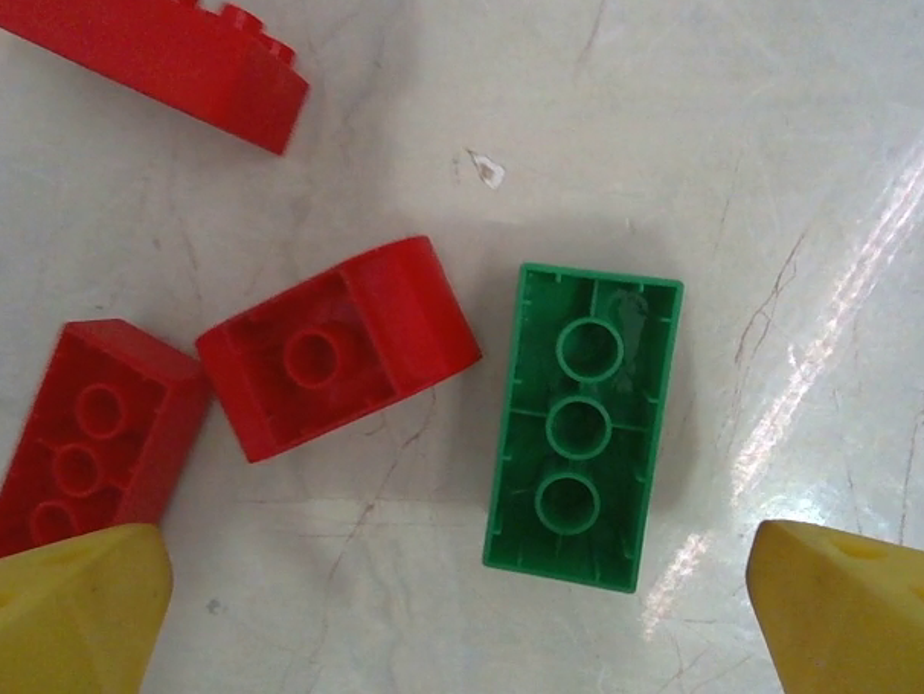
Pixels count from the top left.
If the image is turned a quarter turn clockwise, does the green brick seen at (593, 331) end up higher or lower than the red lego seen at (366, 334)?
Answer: Lower
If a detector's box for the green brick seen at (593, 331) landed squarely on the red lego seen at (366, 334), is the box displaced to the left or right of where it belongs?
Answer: Left
